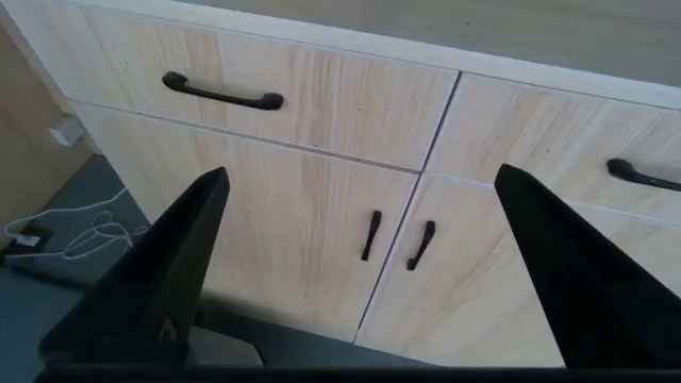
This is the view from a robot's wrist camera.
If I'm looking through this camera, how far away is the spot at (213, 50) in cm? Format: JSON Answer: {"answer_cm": 31.4}
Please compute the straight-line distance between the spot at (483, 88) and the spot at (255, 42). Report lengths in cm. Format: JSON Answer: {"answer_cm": 20.0}
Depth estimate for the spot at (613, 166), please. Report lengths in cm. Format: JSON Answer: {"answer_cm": 33.6}
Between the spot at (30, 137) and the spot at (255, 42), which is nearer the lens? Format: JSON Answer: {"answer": "spot at (255, 42)"}
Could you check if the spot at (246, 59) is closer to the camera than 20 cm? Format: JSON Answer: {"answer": false}
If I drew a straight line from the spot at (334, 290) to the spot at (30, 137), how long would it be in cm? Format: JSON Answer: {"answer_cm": 122.4}
